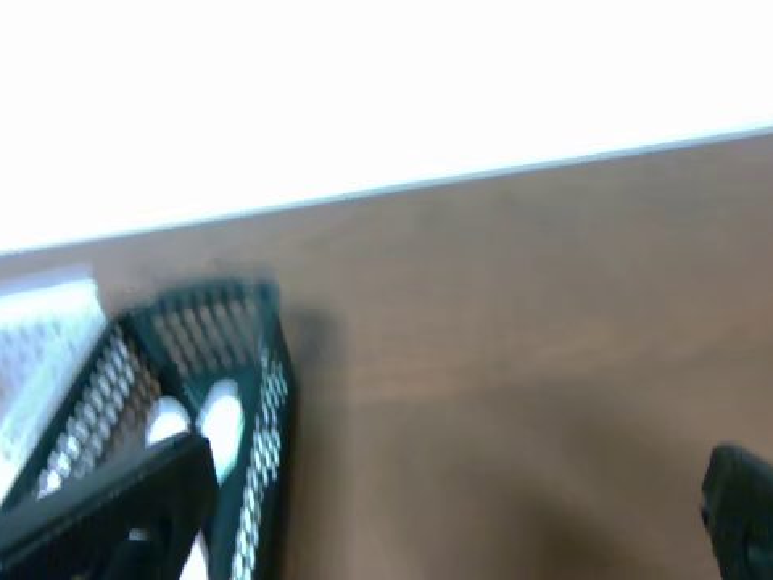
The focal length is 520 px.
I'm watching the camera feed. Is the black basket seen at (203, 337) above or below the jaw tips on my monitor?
In the image, the black basket seen at (203, 337) is above the jaw tips.
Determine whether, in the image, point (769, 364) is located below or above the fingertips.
Point (769, 364) appears above the fingertips in the image.
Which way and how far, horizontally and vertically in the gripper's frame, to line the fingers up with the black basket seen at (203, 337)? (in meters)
Aligning the claw with the black basket seen at (203, 337) in the gripper frame takes 0.20 meters left and 0.13 meters down.
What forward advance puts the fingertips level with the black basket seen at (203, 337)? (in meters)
The black basket seen at (203, 337) is 0.28 meters ahead.
